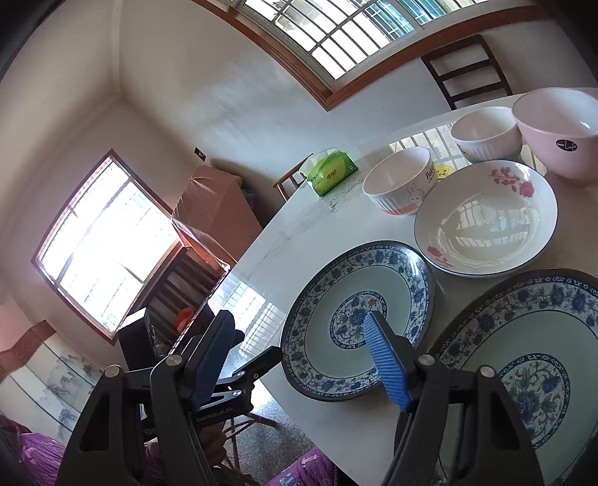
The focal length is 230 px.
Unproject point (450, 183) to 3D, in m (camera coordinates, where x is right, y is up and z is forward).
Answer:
(0.193, 0.089, 0.236)

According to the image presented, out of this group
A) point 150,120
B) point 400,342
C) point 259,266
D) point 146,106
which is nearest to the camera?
point 400,342

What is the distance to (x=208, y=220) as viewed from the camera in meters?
2.24

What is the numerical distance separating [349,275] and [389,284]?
0.07 m

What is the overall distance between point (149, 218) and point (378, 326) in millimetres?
3359

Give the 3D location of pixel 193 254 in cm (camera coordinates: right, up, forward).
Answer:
(-135.2, -0.4, 275.1)

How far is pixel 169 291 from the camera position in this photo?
2614mm

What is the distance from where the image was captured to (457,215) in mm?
230

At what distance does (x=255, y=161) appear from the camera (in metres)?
2.07

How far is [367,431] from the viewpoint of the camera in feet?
0.47

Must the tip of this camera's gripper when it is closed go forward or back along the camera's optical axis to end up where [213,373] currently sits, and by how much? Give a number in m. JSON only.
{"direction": "back", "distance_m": 0.049}

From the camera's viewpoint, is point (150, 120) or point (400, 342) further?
point (150, 120)

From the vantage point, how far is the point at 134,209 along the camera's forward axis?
255.7 cm

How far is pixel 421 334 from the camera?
0.16 m

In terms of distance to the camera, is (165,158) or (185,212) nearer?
(185,212)

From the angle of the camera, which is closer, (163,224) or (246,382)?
(246,382)

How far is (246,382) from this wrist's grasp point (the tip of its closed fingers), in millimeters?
96

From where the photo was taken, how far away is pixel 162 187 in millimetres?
2662

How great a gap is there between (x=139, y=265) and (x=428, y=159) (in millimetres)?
3368

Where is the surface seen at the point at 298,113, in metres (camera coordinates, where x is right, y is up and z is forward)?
(0.003, 0.948, 1.350)

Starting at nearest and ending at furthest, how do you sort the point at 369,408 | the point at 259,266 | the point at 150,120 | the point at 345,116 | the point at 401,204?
the point at 369,408 < the point at 401,204 < the point at 259,266 < the point at 345,116 < the point at 150,120

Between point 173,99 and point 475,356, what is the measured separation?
112.77 inches

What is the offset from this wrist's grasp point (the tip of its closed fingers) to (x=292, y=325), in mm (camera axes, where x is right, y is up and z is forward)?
(-9, -58, 168)

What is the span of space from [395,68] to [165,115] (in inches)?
105.80

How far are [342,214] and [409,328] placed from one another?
0.32m

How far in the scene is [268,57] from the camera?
1.04m

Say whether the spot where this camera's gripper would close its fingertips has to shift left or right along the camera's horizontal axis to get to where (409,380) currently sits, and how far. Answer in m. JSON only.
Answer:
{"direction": "right", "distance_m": 0.038}
